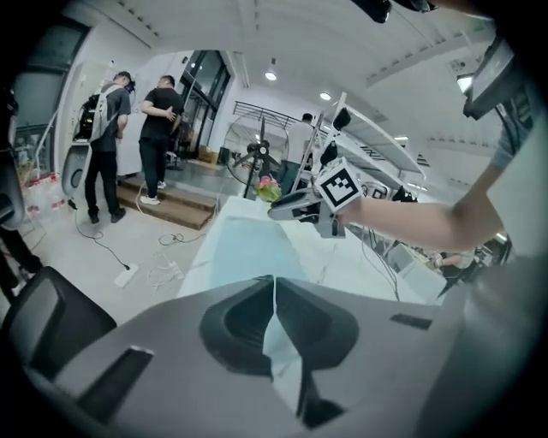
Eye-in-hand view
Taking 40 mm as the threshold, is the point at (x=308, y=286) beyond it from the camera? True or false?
true
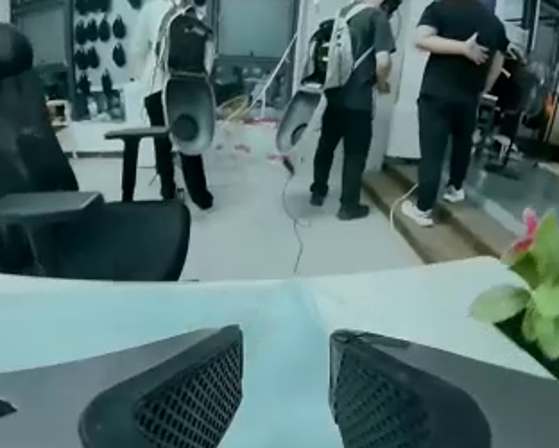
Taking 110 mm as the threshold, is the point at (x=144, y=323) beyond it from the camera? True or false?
true
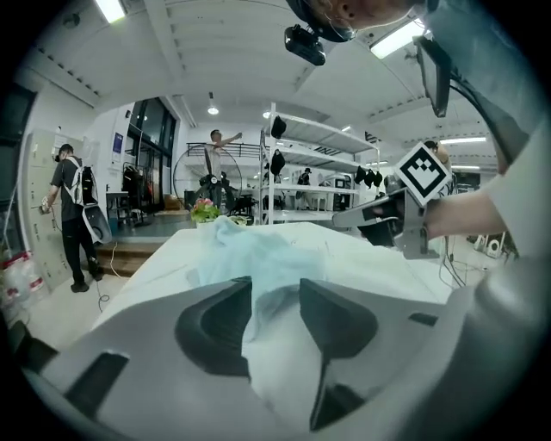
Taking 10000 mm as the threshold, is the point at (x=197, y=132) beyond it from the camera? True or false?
false
